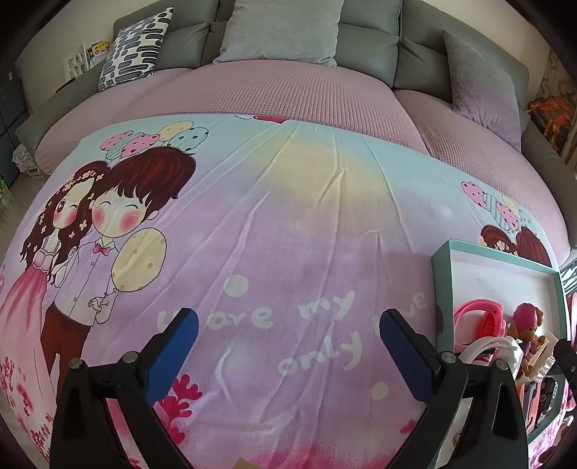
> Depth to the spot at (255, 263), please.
Roughly 173 mm
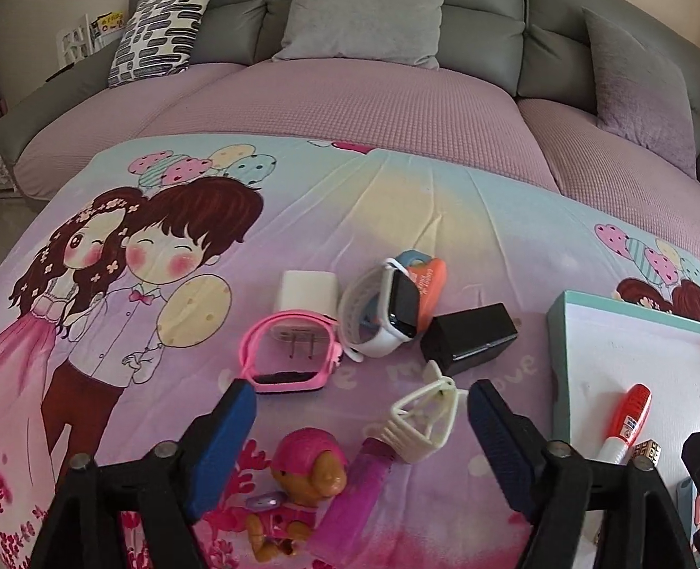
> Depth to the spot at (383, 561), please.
Roughly 128 mm
